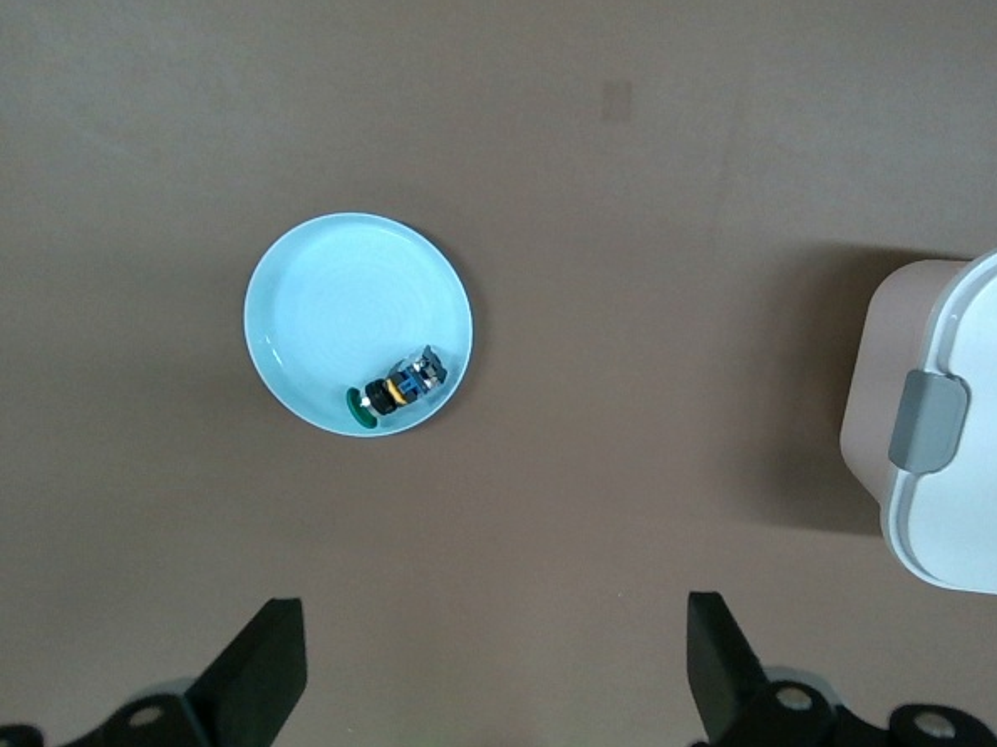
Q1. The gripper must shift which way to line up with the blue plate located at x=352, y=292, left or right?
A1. left

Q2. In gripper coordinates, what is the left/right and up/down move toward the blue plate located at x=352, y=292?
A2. 5.8in left; 3.4in up

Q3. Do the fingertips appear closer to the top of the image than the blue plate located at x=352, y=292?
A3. no

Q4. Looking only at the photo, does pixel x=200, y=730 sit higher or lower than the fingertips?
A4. lower

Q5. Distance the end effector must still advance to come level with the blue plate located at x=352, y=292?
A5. 15.1in

